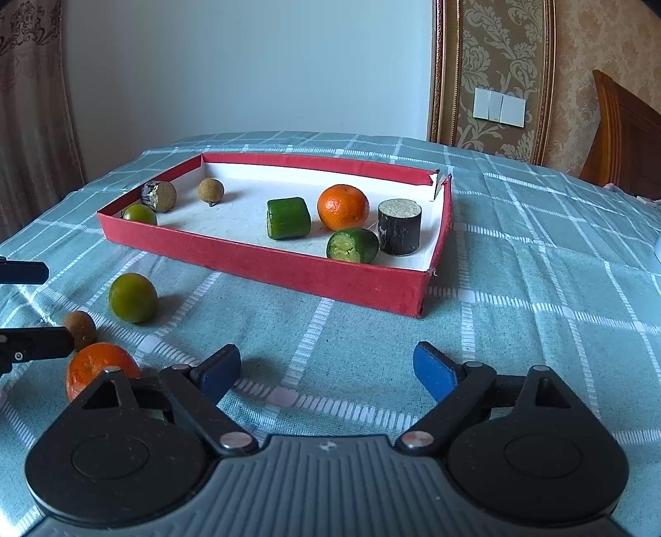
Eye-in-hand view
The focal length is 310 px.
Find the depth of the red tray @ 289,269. It's about 19.3 cm away.
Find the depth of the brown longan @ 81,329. It's about 14.9 cm away.
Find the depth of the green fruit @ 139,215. It's about 24.6 cm away.
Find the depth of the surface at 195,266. It's about 23.2 cm away.
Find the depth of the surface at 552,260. It's about 23.8 cm away.
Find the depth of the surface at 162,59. It's about 69.0 cm away.
